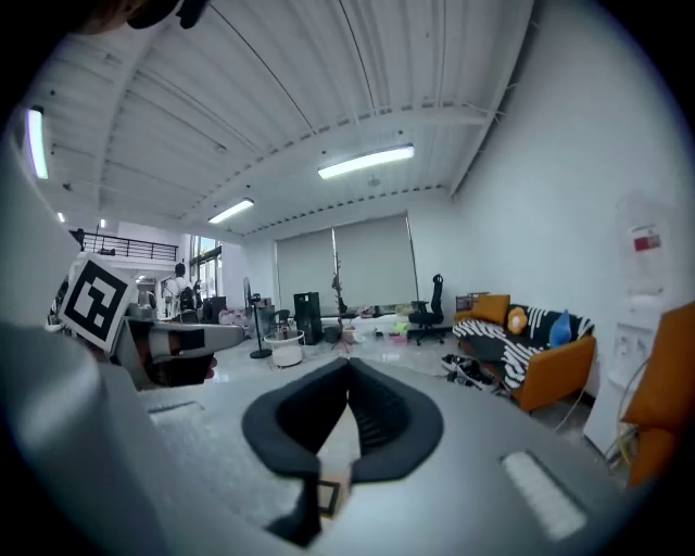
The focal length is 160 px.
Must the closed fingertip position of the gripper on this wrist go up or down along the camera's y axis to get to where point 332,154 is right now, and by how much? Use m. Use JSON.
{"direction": "up", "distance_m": 1.909}

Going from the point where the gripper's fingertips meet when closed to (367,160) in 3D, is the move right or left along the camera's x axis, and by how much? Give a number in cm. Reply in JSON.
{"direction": "right", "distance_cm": 22.5}

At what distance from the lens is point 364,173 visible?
8.641 ft

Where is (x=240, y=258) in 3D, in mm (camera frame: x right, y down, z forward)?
(-3564, -672, 4838)

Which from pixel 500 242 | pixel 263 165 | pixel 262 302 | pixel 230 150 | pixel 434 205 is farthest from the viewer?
pixel 262 302

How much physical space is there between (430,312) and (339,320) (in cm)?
191.3

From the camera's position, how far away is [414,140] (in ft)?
6.07

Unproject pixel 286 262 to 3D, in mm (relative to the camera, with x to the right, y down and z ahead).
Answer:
(-1758, -480, 4438)

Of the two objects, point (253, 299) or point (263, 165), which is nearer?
point (263, 165)

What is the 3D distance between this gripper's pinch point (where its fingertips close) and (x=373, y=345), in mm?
3104

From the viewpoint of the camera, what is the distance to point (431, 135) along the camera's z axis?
171.0cm

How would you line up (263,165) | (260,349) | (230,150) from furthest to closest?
(260,349)
(263,165)
(230,150)

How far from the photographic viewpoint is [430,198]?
3.23 meters

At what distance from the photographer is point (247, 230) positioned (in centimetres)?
447.3

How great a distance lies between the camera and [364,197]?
3.49 m

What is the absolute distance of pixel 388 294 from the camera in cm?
365.2

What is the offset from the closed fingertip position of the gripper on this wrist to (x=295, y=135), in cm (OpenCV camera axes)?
(-66.9, -189.6, 154.8)

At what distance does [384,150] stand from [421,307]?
2690 mm

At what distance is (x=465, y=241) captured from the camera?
9.876 feet

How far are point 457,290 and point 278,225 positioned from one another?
4816 millimetres

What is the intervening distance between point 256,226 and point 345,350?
409.7 centimetres

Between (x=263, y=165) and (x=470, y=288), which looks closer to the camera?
(x=263, y=165)

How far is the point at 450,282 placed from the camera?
3.12m

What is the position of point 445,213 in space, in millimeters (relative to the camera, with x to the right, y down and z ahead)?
(2102, -1434, 3140)

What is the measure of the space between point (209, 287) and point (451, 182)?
8515mm

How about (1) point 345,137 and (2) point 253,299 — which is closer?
(1) point 345,137

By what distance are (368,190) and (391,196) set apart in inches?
24.02
